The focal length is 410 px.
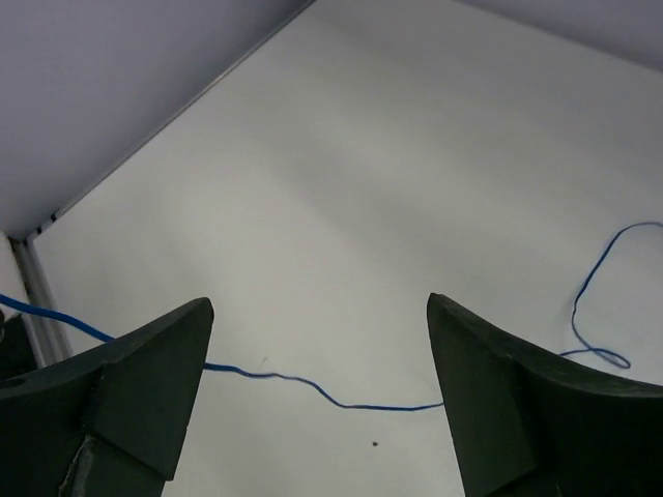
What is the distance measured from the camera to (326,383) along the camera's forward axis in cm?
38.5

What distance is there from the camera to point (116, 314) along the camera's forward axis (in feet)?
1.655

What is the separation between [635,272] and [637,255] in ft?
0.055

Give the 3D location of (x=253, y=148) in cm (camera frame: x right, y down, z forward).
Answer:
(-11.0, -14.2, 56.2)

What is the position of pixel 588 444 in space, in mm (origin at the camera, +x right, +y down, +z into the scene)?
(35, 27, 56)

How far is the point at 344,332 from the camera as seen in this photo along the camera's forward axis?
402 millimetres

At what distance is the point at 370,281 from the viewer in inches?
16.48

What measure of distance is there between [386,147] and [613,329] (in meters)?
0.297

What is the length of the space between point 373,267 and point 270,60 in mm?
411

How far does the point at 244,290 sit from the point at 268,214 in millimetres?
99

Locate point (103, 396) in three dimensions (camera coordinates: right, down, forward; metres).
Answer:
(-0.045, 0.028, 0.079)

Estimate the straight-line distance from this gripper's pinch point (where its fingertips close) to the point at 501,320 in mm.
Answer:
265

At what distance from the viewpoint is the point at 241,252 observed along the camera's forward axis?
0.488m

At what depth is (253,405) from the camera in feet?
1.305

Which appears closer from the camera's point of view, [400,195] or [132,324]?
[400,195]

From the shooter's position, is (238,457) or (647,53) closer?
(238,457)

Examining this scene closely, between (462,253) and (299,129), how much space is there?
0.282 meters

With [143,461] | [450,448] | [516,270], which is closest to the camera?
[143,461]

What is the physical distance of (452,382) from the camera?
0.122 metres

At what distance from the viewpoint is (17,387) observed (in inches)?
2.73

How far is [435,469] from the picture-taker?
0.326m

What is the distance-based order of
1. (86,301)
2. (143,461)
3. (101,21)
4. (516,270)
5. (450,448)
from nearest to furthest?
(143,461) → (450,448) → (516,270) → (86,301) → (101,21)

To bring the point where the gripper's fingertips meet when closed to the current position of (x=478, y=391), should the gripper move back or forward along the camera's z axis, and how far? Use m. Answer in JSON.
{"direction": "back", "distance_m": 0.050}

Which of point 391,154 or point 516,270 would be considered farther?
point 391,154

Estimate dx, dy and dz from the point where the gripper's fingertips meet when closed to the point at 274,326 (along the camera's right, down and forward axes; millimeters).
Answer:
(-57, 60, 281)

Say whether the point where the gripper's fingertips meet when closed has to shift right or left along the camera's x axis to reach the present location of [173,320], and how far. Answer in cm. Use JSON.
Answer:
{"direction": "left", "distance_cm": 4.0}

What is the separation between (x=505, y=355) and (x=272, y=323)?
36.3cm
